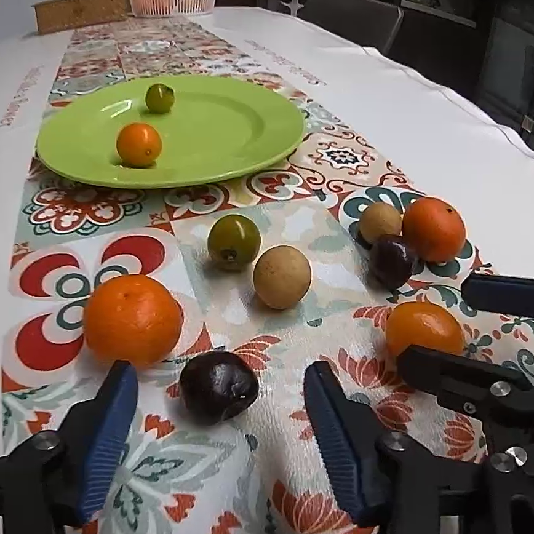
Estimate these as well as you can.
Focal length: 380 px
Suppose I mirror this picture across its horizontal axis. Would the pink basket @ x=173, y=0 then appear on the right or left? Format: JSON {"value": "left"}
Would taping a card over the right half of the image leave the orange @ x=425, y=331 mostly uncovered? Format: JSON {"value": "no"}
